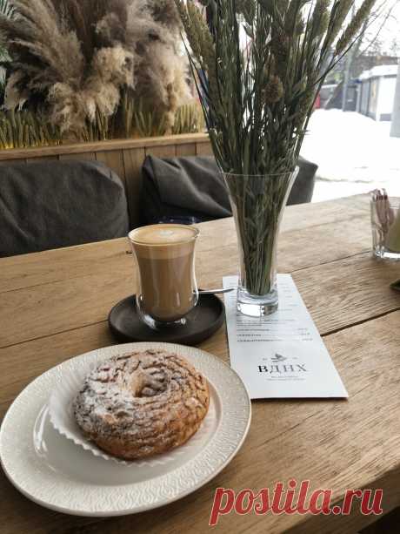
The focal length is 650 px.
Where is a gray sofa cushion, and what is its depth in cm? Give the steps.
Location: (200, 189)
Edge pixels: (143, 191), (313, 184)
Size in the image = sqrt((313 - 143)^2 + (191 - 184)^2) = 170 px
True size ≈ 42.1 cm
Distance = focal length * true size / size in the image = 650 * 42.1 / 170 = 161.0 cm
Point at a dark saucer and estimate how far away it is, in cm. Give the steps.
Location: (173, 334)
Edge pixels: (109, 326), (223, 320)
Size in the image = sqrt((223 - 109)^2 + (326 - 320)^2) = 114 px
True size ≈ 13.6 cm
Distance = focal length * true size / size in the image = 650 * 13.6 / 114 = 77.5 cm
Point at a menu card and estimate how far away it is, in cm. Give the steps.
Location: (280, 348)
Edge pixels: (223, 278), (323, 397)
Size in the image = sqrt((323 - 223)^2 + (397 - 278)^2) = 155 px
True size ≈ 17.3 cm
Distance = focal length * true size / size in the image = 650 * 17.3 / 155 = 72.5 cm
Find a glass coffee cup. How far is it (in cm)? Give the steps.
Location: (165, 273)
Edge pixels: (163, 224), (167, 325)
Size in the image = sqrt((167 - 163)^2 + (325 - 224)^2) = 101 px
True size ≈ 11.7 cm
Distance = focal length * true size / size in the image = 650 * 11.7 / 101 = 75.3 cm
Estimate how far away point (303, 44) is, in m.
0.67
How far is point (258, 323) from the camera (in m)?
0.79
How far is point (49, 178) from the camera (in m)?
1.45
